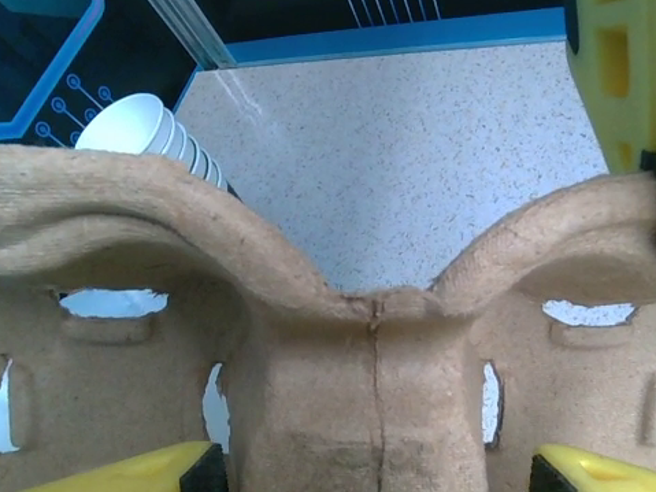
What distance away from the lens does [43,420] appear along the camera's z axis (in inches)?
4.40

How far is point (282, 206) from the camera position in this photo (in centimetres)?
60.5

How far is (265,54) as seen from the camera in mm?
777

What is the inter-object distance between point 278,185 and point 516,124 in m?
0.269

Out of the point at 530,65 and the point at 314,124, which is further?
the point at 314,124

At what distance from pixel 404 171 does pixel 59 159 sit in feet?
1.656

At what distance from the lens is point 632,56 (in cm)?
7.2

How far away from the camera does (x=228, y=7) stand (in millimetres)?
775

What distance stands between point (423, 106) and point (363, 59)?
0.422 feet

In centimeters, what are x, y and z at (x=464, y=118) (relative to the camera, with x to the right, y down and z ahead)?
(14.5, -13.5, 56.3)

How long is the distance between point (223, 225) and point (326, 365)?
0.026 meters

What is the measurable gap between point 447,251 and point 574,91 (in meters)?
0.213

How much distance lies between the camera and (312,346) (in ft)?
0.256

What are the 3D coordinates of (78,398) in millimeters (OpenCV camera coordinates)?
(-51, 31, 112)

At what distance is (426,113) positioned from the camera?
0.589 m

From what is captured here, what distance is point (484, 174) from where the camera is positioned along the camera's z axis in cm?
51.8

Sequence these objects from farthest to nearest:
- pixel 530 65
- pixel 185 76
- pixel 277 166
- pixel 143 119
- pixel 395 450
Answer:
pixel 185 76, pixel 277 166, pixel 530 65, pixel 143 119, pixel 395 450

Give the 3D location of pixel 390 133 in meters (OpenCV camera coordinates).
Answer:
(0.070, -0.124, 0.595)

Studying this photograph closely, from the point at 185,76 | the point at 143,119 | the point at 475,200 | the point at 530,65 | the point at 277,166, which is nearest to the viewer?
the point at 143,119

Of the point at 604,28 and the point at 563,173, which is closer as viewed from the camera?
the point at 604,28

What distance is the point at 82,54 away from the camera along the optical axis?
68.2cm

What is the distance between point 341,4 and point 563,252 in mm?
705

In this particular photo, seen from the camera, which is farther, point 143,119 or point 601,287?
point 143,119
